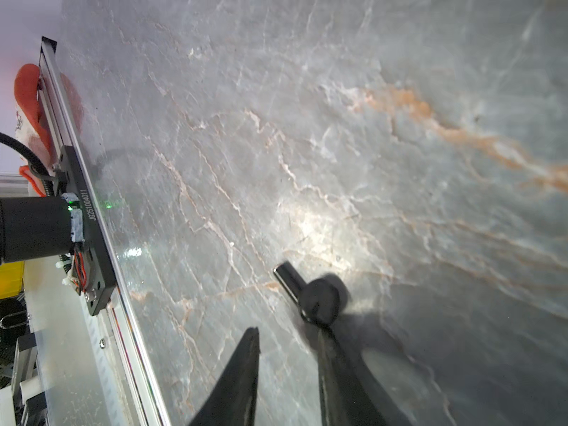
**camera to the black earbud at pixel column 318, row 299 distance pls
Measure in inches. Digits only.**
3.7

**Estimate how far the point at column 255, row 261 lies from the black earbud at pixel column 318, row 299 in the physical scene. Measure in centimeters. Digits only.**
3.9

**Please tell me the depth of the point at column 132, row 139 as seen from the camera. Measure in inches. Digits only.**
7.9

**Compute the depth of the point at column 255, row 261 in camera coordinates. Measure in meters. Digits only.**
0.120

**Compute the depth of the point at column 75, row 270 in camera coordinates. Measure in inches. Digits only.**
10.9

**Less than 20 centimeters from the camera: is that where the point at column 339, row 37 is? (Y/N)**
Y

